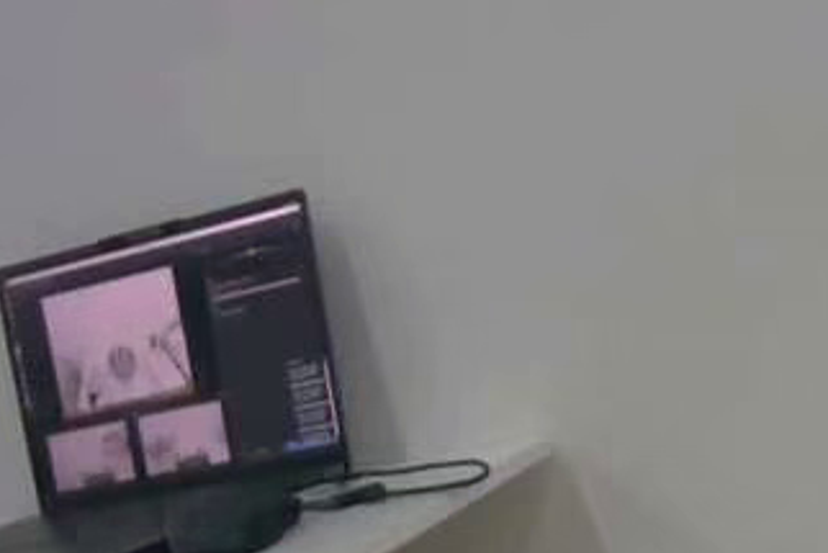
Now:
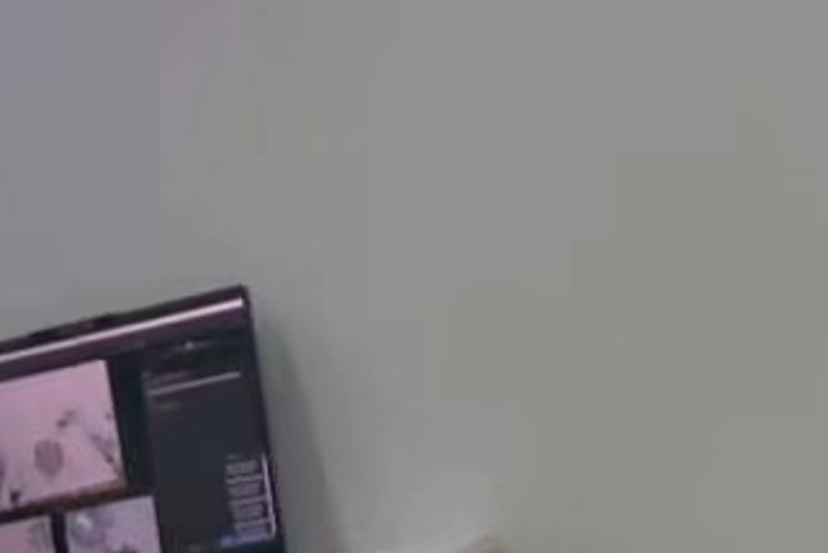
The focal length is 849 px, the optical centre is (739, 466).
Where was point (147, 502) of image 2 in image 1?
[215, 407]
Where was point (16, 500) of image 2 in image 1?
[94, 404]
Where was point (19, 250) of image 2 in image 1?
[83, 158]
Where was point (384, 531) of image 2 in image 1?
[444, 431]
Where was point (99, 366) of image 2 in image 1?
[165, 273]
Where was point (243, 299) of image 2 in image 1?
[300, 203]
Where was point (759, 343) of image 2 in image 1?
[819, 242]
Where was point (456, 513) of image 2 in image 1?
[513, 418]
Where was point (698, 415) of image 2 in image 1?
[755, 317]
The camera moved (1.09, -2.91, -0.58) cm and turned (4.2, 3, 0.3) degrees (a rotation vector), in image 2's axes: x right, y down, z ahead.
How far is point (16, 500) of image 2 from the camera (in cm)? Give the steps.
Match in image 1: (94, 404)
Lens distortion: too large to triangulate
Depth by eye ≈ 78.7 cm
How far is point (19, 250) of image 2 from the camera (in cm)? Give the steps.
Match in image 1: (83, 158)
Lens distortion: too large to triangulate
Depth by eye ≈ 79.0 cm
